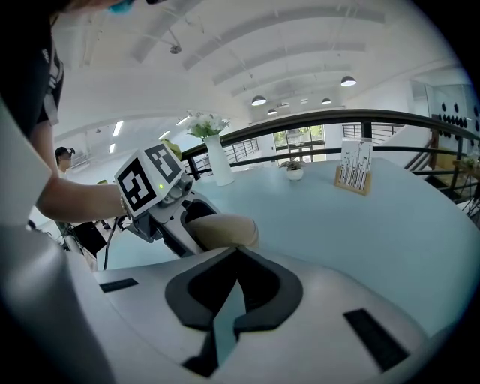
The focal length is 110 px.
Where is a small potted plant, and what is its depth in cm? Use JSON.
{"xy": [294, 167], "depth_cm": 37.0}
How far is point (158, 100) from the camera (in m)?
2.077
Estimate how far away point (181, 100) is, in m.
2.639
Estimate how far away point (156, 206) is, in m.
0.129
